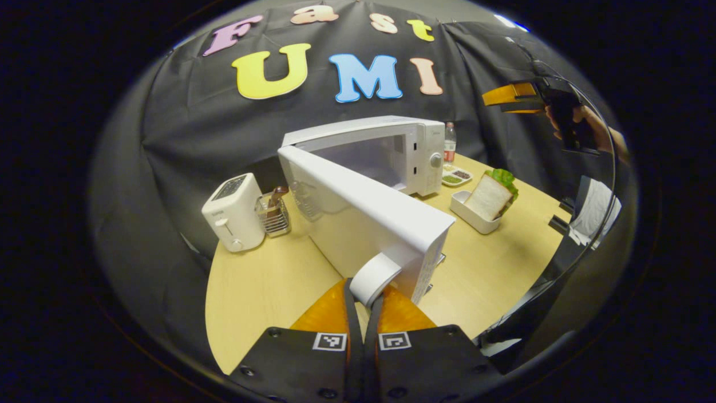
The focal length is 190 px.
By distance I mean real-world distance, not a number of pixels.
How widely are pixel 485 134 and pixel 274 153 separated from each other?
1273 millimetres

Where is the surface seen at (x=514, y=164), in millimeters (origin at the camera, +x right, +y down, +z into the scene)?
(1049, -286, 871)

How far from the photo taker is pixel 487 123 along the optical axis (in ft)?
2.874

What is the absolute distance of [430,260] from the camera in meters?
0.107

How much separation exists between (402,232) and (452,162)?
826 millimetres

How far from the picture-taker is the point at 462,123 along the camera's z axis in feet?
3.113

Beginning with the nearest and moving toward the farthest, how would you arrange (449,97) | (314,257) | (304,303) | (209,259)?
(304,303)
(314,257)
(209,259)
(449,97)

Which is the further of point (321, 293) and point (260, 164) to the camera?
point (260, 164)

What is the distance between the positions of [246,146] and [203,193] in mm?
322

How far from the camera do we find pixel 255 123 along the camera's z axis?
0.588 metres

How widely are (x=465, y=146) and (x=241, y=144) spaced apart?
4.180 feet

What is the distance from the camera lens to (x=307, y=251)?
1.430 ft

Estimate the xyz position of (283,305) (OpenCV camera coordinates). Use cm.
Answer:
(-15.2, 23.7, 28.9)

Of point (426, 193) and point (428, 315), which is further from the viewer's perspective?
point (426, 193)

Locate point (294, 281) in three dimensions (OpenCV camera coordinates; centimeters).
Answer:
(-13.9, 19.9, 34.7)

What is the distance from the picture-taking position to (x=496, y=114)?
766 millimetres

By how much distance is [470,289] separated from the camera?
0.274 metres

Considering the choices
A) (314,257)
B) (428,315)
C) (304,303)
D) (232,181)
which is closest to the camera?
(428,315)

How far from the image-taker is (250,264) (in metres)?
0.393

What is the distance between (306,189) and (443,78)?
45.67 inches

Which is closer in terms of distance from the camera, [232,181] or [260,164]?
[232,181]

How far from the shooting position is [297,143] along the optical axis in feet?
1.221

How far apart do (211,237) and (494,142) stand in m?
1.784
